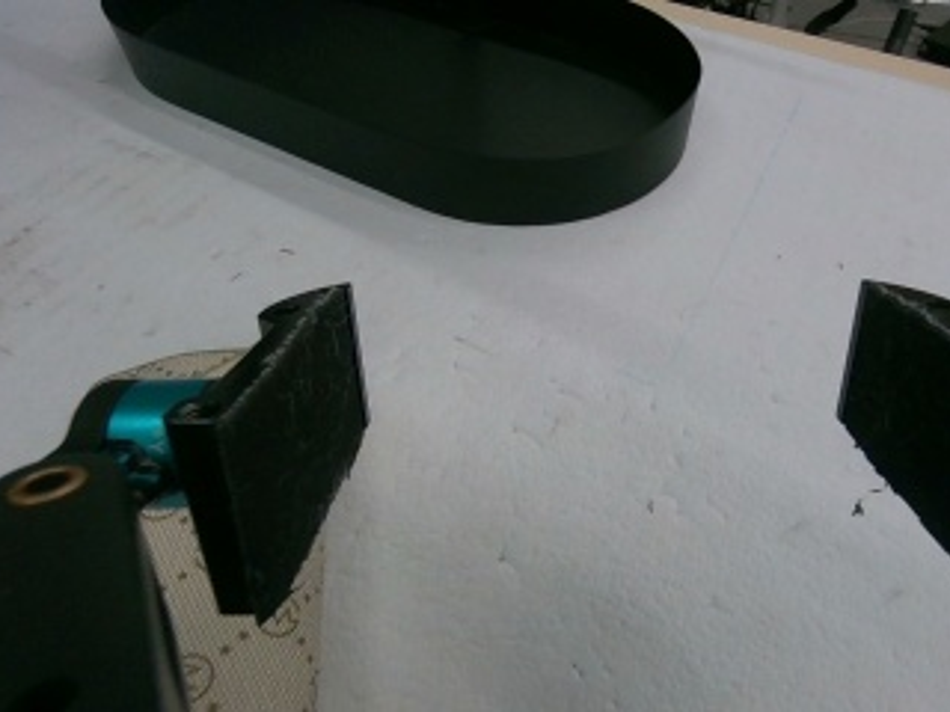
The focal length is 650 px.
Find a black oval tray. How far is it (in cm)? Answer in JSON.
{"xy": [503, 111], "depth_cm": 30.2}
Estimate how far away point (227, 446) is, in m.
0.069
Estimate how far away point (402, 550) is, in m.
0.164
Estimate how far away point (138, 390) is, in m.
0.083
